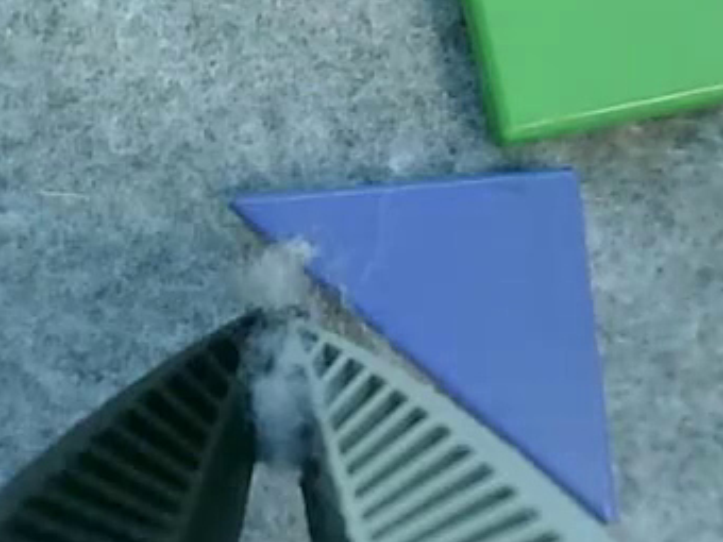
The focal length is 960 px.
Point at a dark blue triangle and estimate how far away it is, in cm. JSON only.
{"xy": [464, 266], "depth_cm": 12.7}
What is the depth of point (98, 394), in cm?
13.8
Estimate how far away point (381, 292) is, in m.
0.127
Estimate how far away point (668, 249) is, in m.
0.134
